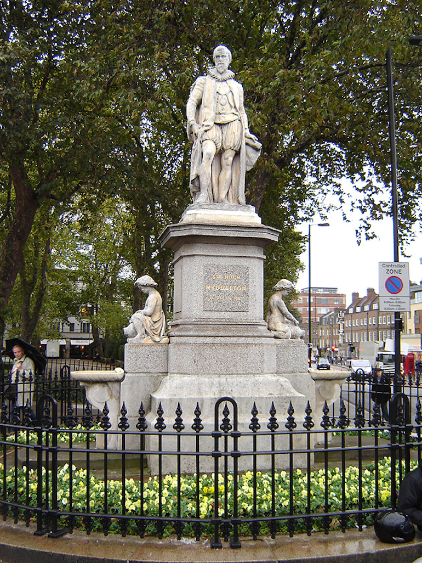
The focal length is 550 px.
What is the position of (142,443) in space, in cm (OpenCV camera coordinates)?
(-59, 139, 474)

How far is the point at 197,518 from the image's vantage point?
14.8ft

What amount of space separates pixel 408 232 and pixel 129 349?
1485 centimetres

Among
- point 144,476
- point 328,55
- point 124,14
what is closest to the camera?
point 144,476

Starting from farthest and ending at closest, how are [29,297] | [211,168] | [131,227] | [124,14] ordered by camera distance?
[131,227] → [29,297] → [124,14] → [211,168]

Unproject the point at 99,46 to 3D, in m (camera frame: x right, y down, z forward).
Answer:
(-3.15, -6.61, 15.53)

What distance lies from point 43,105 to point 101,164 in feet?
7.86

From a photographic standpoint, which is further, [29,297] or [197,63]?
[29,297]

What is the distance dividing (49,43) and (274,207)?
9.63 metres

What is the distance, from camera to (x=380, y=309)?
1205cm

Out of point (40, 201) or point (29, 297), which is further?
point (29, 297)

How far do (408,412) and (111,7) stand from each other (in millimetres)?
14605

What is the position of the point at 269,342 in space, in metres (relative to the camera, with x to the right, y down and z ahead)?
(0.86, 0.90, 8.08)

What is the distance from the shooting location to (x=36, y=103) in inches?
610

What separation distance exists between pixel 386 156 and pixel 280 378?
12021mm

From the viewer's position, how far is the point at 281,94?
14.3 metres

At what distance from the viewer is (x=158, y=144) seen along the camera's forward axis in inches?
824

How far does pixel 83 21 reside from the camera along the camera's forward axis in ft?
53.8

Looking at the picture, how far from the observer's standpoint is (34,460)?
7254 mm

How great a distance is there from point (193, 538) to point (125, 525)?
0.59 metres

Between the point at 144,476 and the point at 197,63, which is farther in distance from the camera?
the point at 197,63

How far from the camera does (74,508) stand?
17.1 ft

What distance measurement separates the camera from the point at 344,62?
15227 mm
